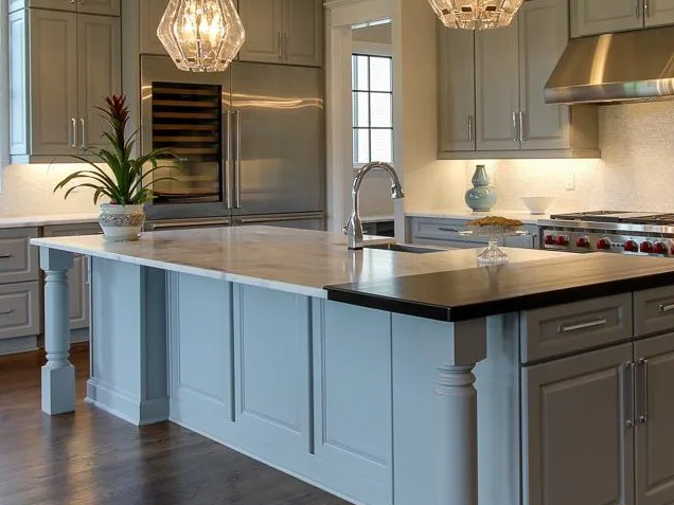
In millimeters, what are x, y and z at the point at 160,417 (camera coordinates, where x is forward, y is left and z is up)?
(4439, 798, -752)

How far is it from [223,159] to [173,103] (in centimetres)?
52

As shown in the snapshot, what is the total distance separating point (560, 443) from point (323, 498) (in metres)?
1.10

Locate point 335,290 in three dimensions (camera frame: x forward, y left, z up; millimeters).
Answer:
(2658, 3, -106)

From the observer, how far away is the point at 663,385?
9.33 ft

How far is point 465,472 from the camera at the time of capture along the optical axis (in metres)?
2.36

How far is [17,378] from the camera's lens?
550 centimetres

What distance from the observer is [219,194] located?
6.87 metres

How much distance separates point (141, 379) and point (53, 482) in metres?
0.80

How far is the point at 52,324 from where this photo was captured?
15.5 ft

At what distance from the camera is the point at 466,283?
269cm

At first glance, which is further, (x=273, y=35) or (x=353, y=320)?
(x=273, y=35)

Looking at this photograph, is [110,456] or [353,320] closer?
[353,320]

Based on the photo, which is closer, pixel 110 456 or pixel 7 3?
pixel 110 456

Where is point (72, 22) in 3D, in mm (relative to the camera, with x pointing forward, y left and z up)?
(6384, 1715, 1500)

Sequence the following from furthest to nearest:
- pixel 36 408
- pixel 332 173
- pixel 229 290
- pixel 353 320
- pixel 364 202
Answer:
1. pixel 364 202
2. pixel 332 173
3. pixel 36 408
4. pixel 229 290
5. pixel 353 320

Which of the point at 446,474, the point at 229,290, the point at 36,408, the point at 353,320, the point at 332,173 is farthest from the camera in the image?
the point at 332,173

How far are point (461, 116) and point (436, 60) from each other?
47 cm

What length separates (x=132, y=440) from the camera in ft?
13.7

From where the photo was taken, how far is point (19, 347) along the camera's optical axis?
20.6 ft

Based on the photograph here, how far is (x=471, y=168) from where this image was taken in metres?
6.73

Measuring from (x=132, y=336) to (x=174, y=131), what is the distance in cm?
250

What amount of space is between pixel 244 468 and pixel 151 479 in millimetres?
346
